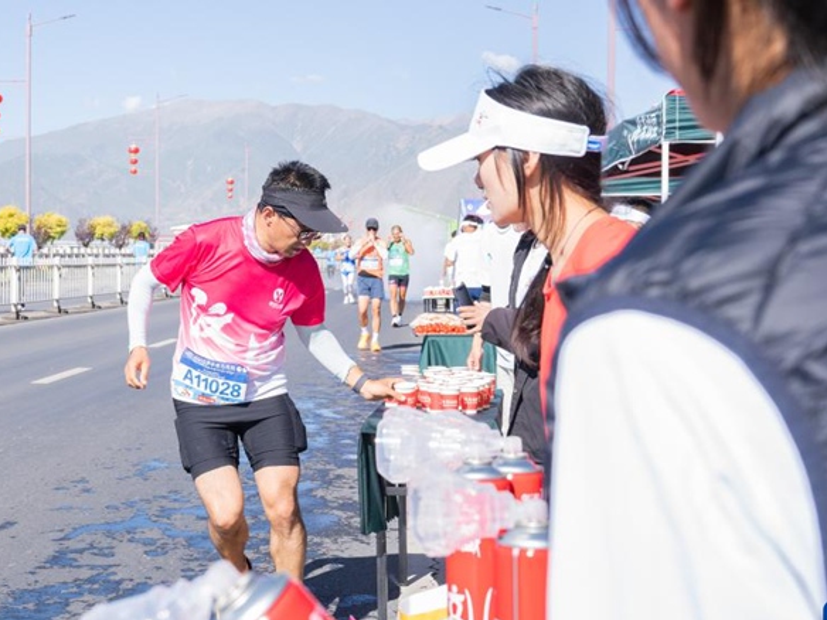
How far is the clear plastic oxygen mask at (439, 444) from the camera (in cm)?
251.0
